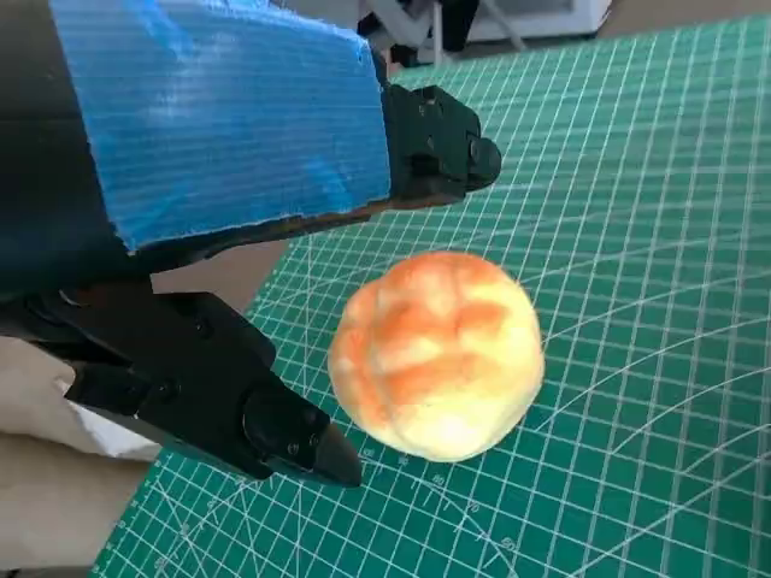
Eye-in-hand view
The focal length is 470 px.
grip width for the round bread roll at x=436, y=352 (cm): 7
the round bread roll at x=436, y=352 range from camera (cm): 15
